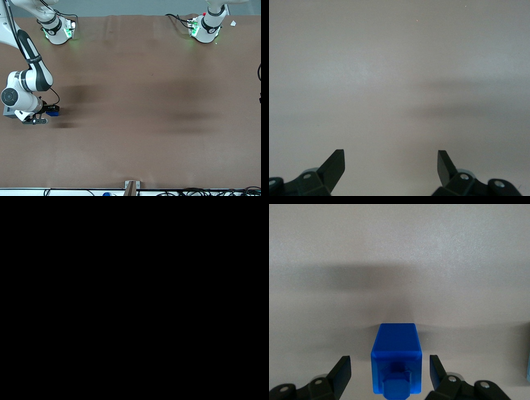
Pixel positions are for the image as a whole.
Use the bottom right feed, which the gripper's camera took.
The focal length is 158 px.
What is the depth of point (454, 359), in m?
0.22
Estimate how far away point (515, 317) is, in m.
0.20
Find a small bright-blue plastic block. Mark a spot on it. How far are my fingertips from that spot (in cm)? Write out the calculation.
Where the fingertips would meet: pixel (391, 356), depth ≈ 15.5 cm
Small bright-blue plastic block: pixel (396, 365), depth ≈ 14.0 cm
Ahead = object depth − fingertip depth = 14.0 − 15.5 = -1.5 cm
Right of the fingertips ≈ 0.5 cm
Down from the fingertips ≈ 0.3 cm
Distance = √(ahead² + right² + down²) = √((-1.5)² + 0.5² + 0.3²) = 1.6 cm
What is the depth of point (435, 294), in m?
0.20
